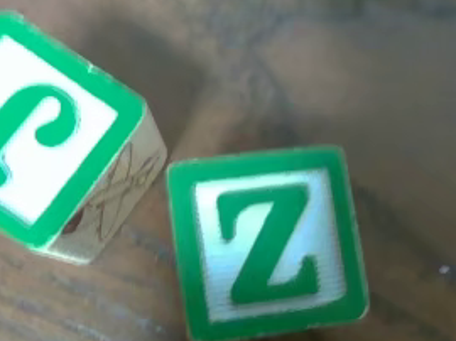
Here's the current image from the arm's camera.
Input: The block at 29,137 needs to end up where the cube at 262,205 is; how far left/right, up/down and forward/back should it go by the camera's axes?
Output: right 3.7 centimetres / down 1.1 centimetres / forward 0.3 centimetres
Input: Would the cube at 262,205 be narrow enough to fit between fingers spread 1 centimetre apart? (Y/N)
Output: N
